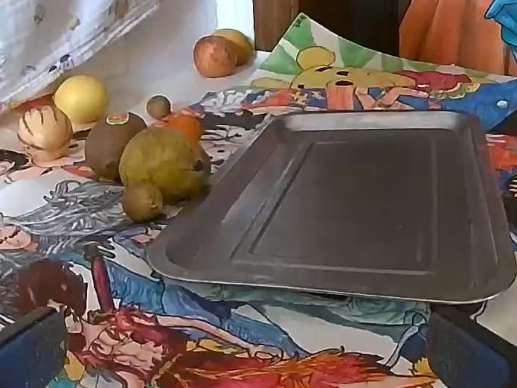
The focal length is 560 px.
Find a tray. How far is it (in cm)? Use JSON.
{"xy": [337, 216], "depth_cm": 37.0}
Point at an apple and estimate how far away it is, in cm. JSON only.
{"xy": [216, 55], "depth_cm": 75.9}
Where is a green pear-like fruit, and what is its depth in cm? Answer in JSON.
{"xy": [164, 163], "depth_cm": 37.5}
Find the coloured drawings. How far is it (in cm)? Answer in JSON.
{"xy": [166, 380], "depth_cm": 23.3}
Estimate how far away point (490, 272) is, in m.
0.272
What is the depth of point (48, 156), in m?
0.492
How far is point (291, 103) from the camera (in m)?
0.605
